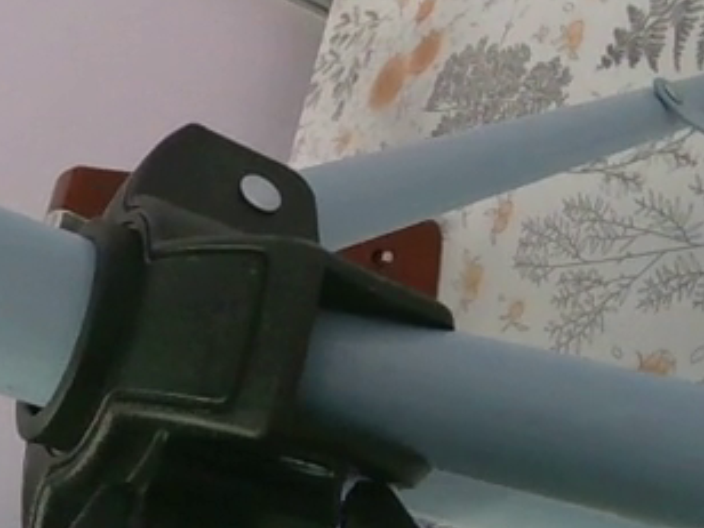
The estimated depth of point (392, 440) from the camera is 0.089 metres.
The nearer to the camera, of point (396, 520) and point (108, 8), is point (396, 520).
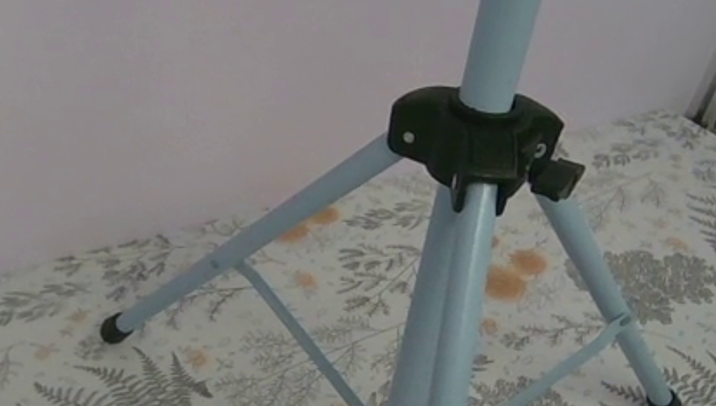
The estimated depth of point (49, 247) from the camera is 0.560 metres.
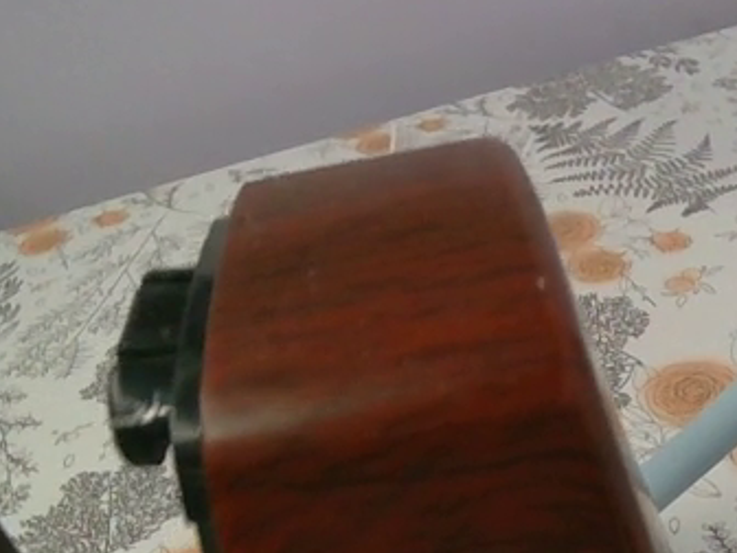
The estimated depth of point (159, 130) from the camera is 0.665 metres.
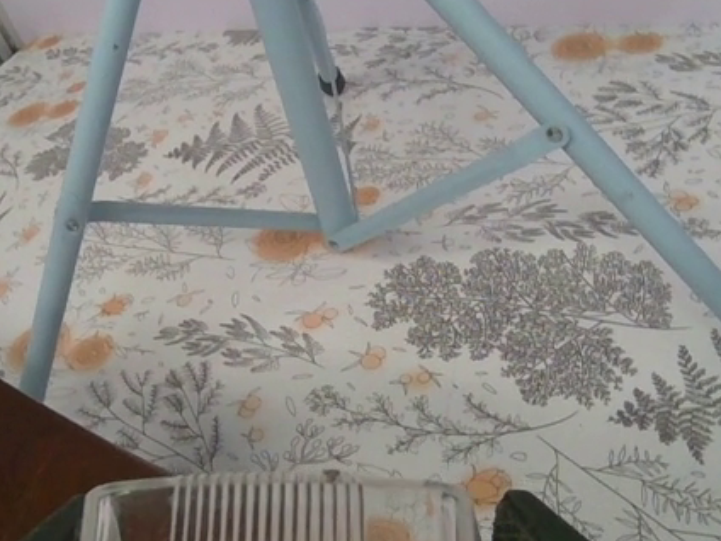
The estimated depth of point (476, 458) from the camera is 0.333 metres.
